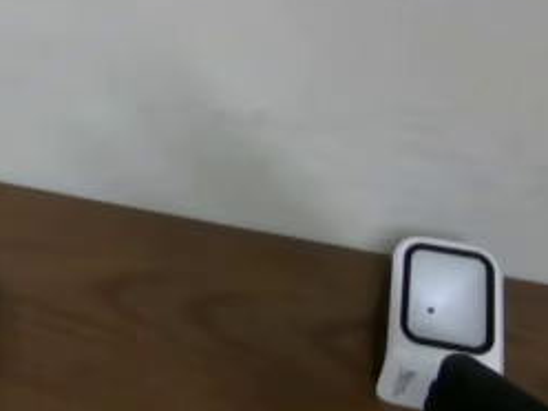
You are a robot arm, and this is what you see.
- If I'm looking through this camera, how far away is the surface at (85, 230) (millimetres)?
- 709 millimetres
- Please report the distance between the lens and the surface at (518, 354). [millimetres]
- 700 millimetres
- Where along the depth axis is the surface at (202, 372), counting from the camera (millimetres)?
- 634 millimetres
- Is the surface at (215, 202) more in the foreground than the surface at (224, 401)?
- No
- Find the depth of the surface at (40, 153). [millimetres]
- 693 millimetres
